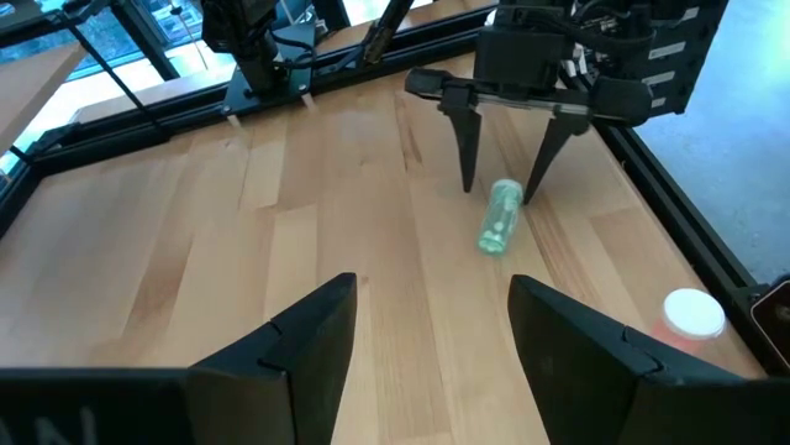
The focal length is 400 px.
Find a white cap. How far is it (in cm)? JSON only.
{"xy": [695, 319], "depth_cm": 20.3}
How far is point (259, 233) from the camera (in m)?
0.405
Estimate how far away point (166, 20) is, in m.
2.290
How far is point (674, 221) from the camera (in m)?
0.305
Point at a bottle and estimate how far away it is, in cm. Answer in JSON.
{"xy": [500, 220], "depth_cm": 32.5}
